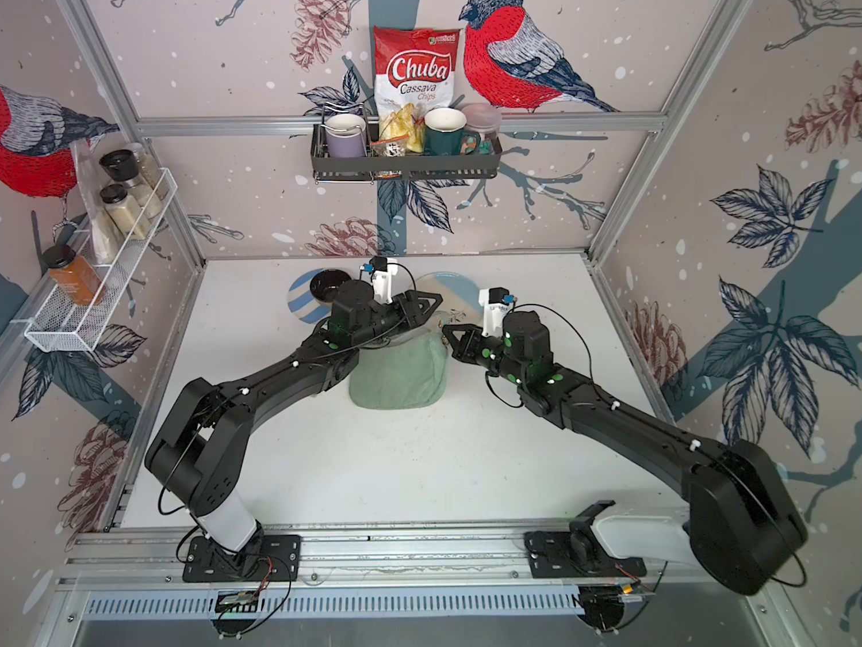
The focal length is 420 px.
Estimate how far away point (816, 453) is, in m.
0.657
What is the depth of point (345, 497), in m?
0.819
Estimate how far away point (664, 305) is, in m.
0.988
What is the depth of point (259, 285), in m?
1.162
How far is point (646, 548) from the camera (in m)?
0.554
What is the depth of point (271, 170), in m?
1.077
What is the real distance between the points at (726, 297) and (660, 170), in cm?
36.5
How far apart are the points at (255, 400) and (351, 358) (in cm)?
19.4
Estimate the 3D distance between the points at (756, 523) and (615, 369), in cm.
65.1
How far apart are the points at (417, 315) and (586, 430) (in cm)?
30.8
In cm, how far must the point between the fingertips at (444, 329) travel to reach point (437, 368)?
8.4
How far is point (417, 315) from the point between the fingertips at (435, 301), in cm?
8.7
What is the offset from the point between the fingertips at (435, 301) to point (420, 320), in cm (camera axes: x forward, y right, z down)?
-7.4, -3.6, 3.1
